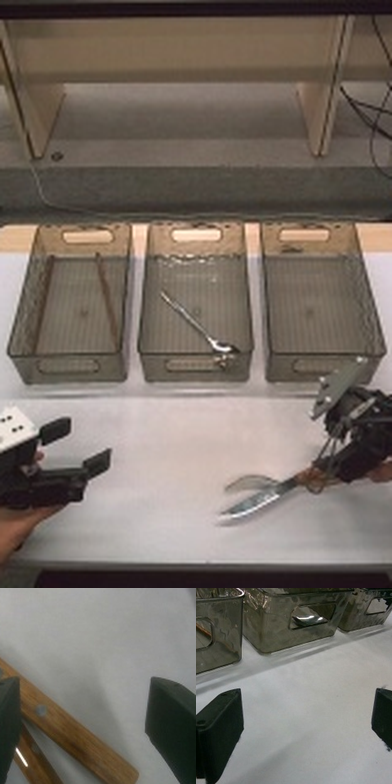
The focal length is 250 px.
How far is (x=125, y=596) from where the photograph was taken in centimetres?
14.6

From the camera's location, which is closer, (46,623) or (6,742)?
(6,742)

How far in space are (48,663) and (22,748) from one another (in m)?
0.047

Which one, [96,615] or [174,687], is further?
[96,615]

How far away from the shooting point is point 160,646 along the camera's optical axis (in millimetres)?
150

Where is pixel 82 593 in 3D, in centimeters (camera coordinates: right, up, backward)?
(-0.9, 5.3, -14.1)

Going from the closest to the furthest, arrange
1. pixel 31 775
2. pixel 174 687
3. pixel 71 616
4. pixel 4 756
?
1. pixel 4 756
2. pixel 174 687
3. pixel 31 775
4. pixel 71 616

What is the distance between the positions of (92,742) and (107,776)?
0.019 metres

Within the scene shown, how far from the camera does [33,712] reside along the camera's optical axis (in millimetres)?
119

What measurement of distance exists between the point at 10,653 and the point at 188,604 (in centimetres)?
10.7

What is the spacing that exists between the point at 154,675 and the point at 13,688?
8.9 cm

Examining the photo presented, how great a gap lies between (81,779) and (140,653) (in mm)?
78

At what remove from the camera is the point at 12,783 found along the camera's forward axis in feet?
0.428

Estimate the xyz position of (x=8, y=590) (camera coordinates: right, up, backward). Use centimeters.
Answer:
(-4.9, 5.3, -13.2)

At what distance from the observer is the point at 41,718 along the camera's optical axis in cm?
12.0

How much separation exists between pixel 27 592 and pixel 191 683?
0.351 feet

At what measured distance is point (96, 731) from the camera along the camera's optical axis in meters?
0.141

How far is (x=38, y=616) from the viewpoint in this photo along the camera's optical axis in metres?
0.135

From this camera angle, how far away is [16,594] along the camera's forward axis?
13.3 centimetres

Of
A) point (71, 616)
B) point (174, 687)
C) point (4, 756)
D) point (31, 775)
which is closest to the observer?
point (4, 756)

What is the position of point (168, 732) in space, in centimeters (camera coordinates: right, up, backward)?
(2.3, -1.6, -9.0)

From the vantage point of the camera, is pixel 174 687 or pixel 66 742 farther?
pixel 66 742

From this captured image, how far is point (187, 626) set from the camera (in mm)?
154
